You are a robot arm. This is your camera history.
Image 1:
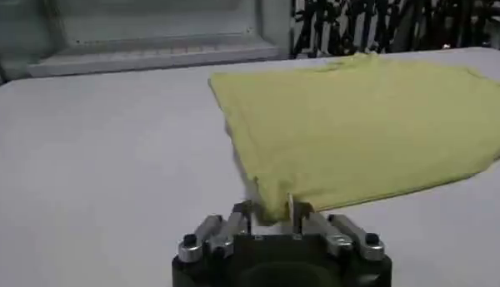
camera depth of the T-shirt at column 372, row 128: 34.6 centimetres.
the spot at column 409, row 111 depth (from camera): 38.9 centimetres.
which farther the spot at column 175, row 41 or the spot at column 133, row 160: The spot at column 175, row 41.
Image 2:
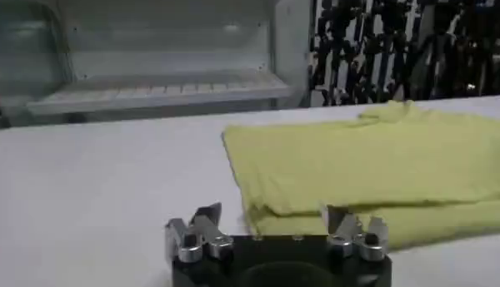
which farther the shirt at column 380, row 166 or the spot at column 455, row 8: The spot at column 455, row 8.
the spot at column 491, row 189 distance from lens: 30.0 centimetres.
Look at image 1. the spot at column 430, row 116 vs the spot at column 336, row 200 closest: The spot at column 336, row 200.
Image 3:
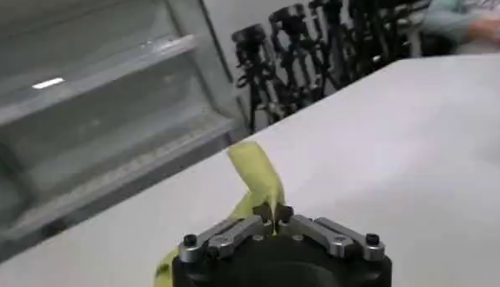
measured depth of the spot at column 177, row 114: 144.6 centimetres.
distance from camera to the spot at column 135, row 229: 51.3 centimetres.
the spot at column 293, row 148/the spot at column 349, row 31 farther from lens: The spot at column 349, row 31.
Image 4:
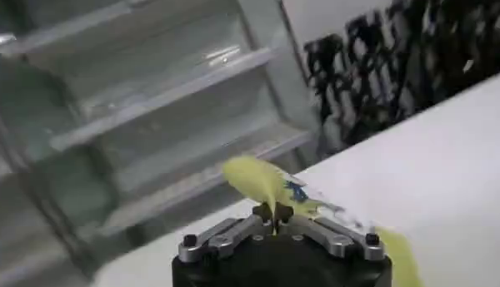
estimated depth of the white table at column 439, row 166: 47.5 centimetres.
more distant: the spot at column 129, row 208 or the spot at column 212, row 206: The spot at column 212, row 206.
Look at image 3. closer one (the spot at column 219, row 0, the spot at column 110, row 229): The spot at column 110, row 229.
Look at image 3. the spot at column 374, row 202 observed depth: 34.4 centimetres.
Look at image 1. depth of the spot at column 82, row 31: 124.7 centimetres.
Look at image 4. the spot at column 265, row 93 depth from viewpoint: 143.9 centimetres.
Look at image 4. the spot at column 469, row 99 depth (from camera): 68.0 centimetres.
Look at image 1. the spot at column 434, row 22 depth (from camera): 130.2 centimetres.
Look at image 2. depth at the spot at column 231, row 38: 127.9 centimetres.
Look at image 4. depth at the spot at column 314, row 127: 108.4 centimetres.
